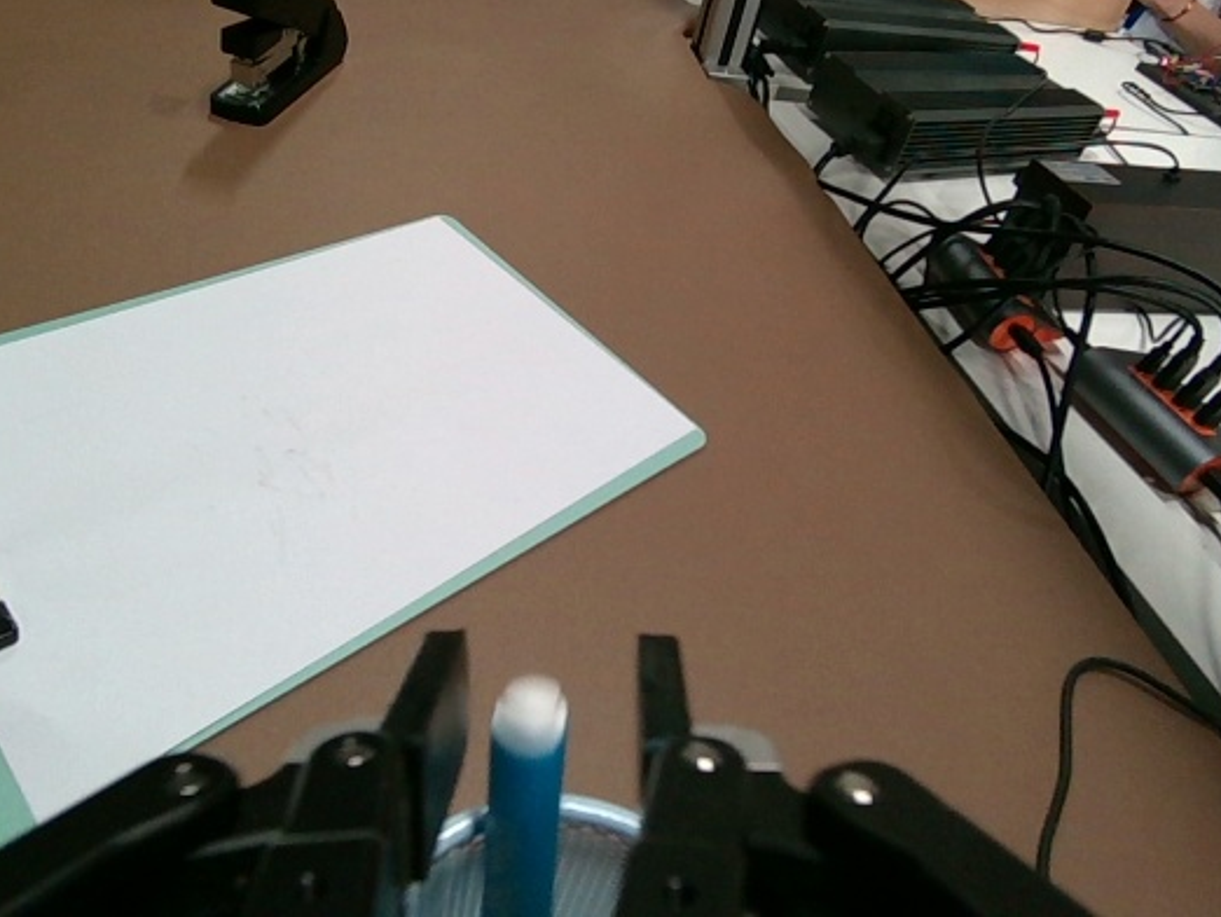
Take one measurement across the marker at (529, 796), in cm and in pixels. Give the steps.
True span: about 1.3 cm
Edge pixels: (489, 794), (559, 799)
Span in the image = sqrt((559 - 489)^2 + (799 - 794)^2) = 70 px
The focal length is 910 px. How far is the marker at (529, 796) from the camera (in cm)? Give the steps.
Distance from the camera = focal length * true span / span in the image = 910 * 1.3 / 70 = 16.9 cm
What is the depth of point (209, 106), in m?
0.587
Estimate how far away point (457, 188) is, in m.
0.573
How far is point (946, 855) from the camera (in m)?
0.097
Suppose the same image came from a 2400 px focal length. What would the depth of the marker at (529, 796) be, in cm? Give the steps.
Distance from the camera = focal length * true span / span in the image = 2400 * 1.3 / 70 = 44.6 cm
